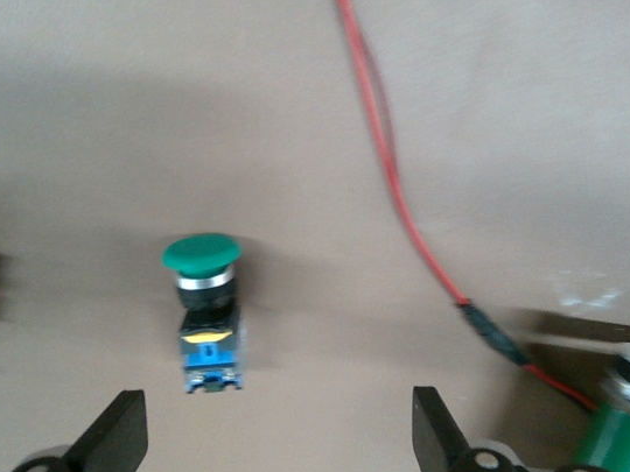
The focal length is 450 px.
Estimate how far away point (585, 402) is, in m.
0.29
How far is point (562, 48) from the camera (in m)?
0.23
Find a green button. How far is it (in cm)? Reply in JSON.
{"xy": [202, 256], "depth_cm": 21.8}
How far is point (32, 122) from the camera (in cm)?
22.2
